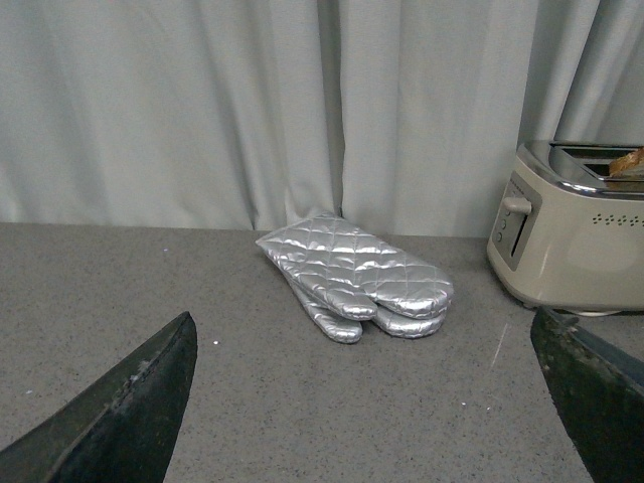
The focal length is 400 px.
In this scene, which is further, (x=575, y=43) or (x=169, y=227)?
(x=169, y=227)

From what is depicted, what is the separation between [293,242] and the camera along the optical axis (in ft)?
1.946

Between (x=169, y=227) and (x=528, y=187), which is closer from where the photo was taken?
(x=528, y=187)

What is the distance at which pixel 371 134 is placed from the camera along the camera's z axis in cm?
57.6

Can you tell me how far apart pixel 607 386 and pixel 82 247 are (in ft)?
2.308

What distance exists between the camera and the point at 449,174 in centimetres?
62.7

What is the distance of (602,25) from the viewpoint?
51.7 centimetres

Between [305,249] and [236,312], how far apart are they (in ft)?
0.445

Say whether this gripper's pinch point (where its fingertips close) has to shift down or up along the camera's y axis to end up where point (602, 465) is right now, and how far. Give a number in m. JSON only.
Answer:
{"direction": "down", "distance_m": 0.024}

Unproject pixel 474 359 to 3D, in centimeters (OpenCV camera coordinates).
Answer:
(17.5, 12.8, 45.7)

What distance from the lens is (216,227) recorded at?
69.2cm

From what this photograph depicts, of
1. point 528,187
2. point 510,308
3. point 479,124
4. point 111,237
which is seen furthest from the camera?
point 111,237

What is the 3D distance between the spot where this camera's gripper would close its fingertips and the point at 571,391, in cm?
4.8

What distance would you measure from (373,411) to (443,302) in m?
0.155

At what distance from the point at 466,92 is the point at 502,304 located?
0.972 feet

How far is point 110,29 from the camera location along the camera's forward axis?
1.714ft

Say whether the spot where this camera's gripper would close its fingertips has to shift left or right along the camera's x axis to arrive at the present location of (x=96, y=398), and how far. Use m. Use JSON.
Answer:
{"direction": "left", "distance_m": 0.049}

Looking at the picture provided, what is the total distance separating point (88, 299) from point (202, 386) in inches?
9.00

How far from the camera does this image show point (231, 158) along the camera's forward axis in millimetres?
621

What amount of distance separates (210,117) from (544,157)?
0.456 m

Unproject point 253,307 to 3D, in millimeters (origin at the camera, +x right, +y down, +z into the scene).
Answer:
(-89, 78, 524)

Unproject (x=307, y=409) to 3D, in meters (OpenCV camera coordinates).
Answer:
(-0.014, 0.160, 0.396)

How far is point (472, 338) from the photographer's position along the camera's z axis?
0.487 meters

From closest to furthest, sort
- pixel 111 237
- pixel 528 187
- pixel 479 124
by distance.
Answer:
pixel 528 187 < pixel 479 124 < pixel 111 237

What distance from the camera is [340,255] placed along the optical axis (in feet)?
1.885

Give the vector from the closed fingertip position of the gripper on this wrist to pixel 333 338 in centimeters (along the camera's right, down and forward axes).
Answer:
(0.4, 8.8, 37.0)

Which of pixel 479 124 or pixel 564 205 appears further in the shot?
pixel 479 124
